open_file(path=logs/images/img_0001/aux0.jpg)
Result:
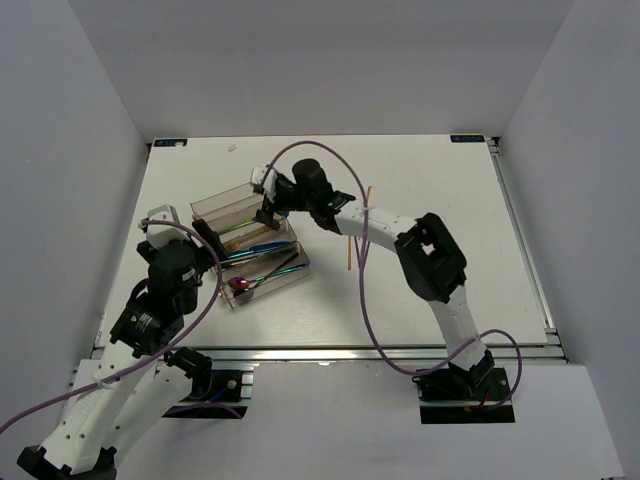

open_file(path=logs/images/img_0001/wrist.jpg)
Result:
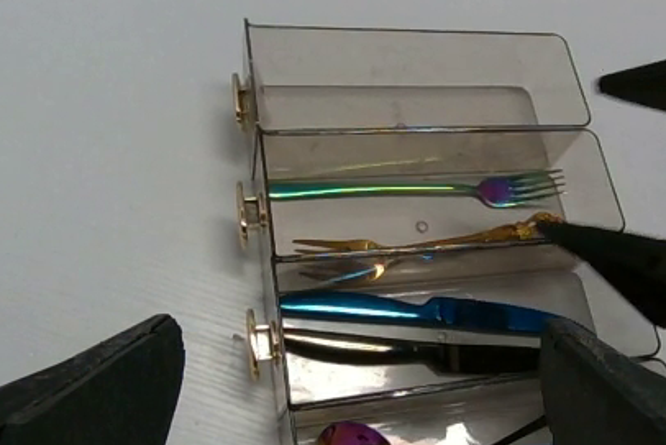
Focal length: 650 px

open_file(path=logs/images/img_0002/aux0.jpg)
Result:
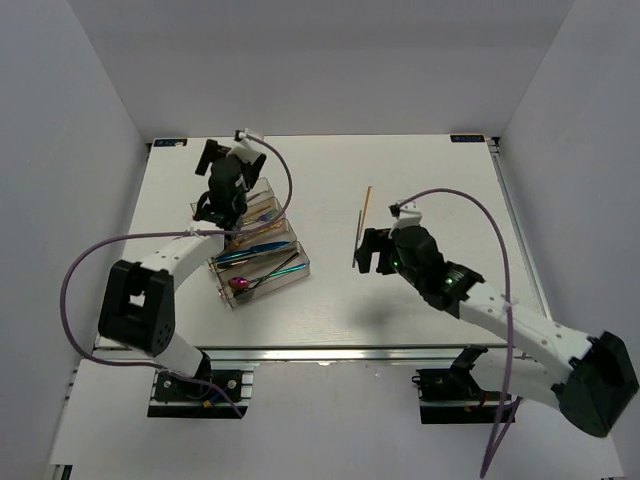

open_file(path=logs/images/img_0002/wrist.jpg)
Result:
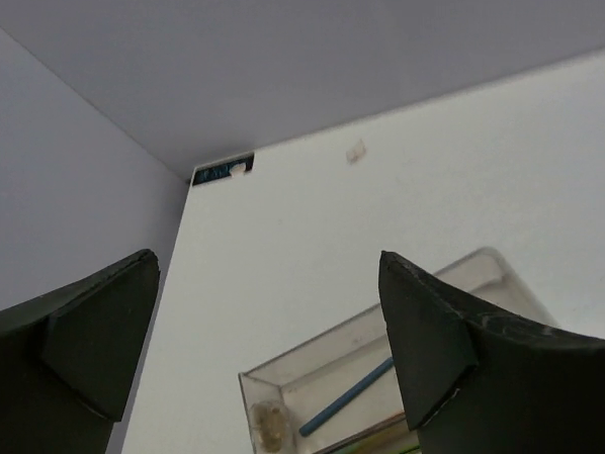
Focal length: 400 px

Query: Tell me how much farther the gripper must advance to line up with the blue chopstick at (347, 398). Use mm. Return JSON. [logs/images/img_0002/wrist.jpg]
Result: {"value_mm": 12}
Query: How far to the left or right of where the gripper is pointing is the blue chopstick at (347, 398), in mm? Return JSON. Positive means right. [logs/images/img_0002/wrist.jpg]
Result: {"right_mm": 63}
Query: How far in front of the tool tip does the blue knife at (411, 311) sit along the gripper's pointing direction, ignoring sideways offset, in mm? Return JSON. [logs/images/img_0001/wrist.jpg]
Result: {"value_mm": 156}
